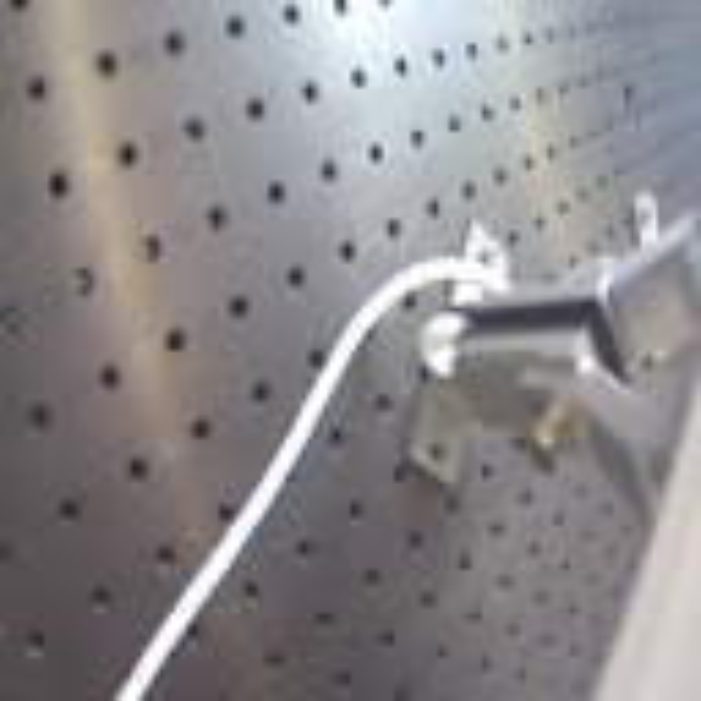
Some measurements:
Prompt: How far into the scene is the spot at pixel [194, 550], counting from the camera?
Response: About 7.4 in

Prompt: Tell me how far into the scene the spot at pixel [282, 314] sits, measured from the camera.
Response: About 8.2 in

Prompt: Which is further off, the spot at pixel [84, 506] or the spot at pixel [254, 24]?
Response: The spot at pixel [254, 24]

